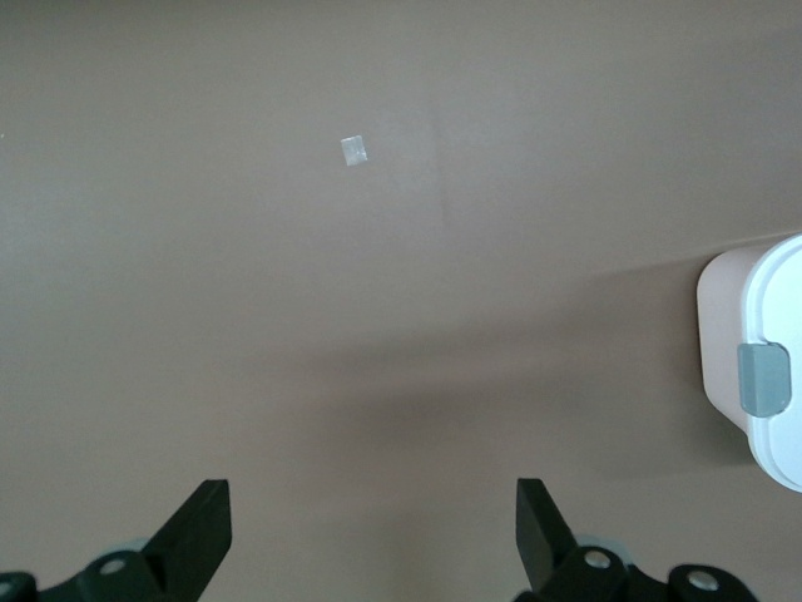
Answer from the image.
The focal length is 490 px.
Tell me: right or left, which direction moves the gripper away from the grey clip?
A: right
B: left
B
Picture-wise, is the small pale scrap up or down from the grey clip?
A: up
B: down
A
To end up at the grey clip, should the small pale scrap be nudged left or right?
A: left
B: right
B
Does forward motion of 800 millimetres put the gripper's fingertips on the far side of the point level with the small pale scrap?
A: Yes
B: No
A
